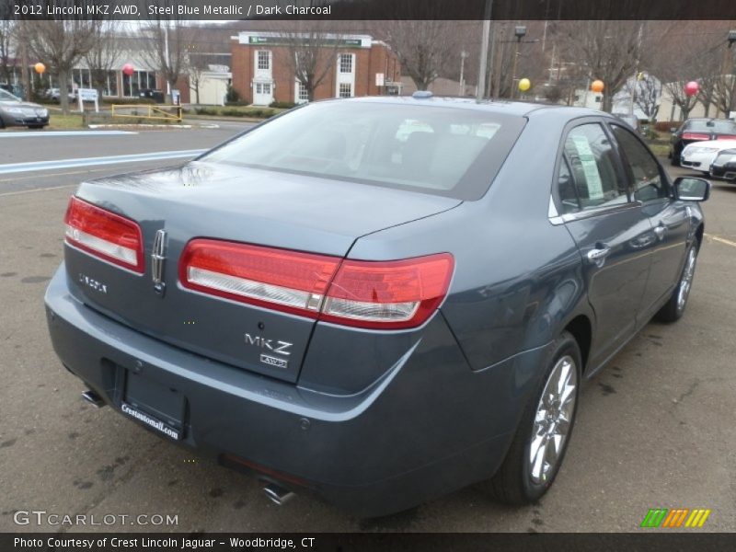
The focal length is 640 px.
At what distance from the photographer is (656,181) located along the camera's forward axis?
3988 millimetres

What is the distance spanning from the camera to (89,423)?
3.10 metres

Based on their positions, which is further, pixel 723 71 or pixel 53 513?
pixel 723 71

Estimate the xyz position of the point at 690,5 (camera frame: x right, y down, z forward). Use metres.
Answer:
(12.78, -10.70, 25.34)

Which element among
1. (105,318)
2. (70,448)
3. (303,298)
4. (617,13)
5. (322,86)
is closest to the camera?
(303,298)

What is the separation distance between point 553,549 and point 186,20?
51.7 metres

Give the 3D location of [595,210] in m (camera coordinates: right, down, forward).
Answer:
(1.05, -0.30, 2.96)

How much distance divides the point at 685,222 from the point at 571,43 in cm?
2431

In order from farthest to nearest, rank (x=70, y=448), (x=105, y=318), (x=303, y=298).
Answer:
1. (x=70, y=448)
2. (x=105, y=318)
3. (x=303, y=298)

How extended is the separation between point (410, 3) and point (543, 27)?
31.6 ft

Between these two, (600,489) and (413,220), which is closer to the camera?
(413,220)

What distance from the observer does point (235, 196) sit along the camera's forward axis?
2258mm

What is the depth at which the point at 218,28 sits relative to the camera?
7462cm

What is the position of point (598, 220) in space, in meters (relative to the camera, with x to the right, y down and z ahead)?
(1.05, -0.25, 2.91)

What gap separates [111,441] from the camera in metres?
2.96

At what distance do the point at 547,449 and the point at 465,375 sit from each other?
34.8 inches

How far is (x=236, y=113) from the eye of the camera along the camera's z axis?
4841 centimetres

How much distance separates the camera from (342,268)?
6.14 ft

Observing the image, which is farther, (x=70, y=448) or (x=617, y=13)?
(x=617, y=13)

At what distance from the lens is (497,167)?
2.48 meters

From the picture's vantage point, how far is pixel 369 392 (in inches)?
73.4

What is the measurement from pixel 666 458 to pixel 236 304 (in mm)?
2288

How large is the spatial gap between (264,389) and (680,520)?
187cm
